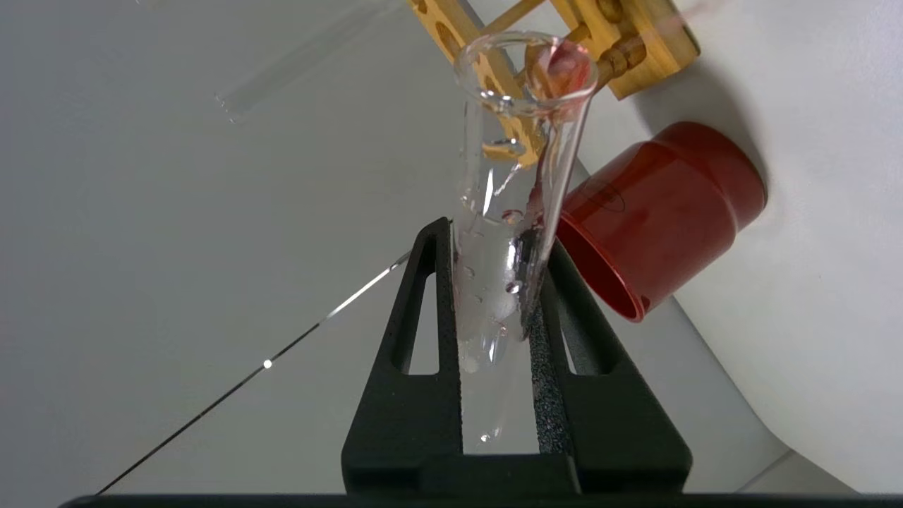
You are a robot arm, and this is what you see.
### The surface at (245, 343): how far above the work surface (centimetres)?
It's 36.1 cm up.

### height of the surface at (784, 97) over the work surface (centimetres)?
It's 0.0 cm up.

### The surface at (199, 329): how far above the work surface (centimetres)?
It's 38.6 cm up.

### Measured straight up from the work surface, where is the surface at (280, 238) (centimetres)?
It's 26.7 cm up.

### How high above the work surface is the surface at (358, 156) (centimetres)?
It's 16.1 cm up.

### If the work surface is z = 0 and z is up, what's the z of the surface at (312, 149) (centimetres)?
It's 19.1 cm up.

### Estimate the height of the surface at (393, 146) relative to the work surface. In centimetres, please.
Its height is 12.9 cm.

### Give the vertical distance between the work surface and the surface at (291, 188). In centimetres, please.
It's 22.9 cm up.

